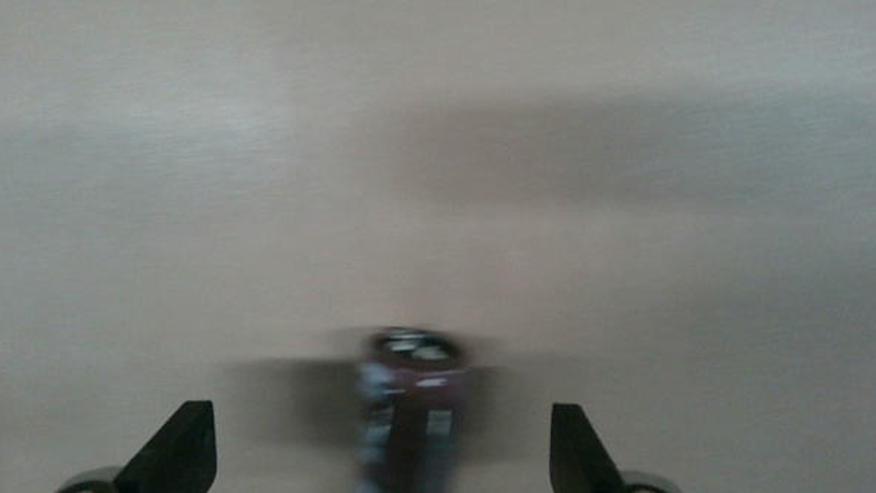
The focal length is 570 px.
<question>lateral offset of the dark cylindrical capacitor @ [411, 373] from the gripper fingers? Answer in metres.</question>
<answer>0.009 meters right or so.</answer>
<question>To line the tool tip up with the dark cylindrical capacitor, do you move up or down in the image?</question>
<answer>I'd say up.</answer>
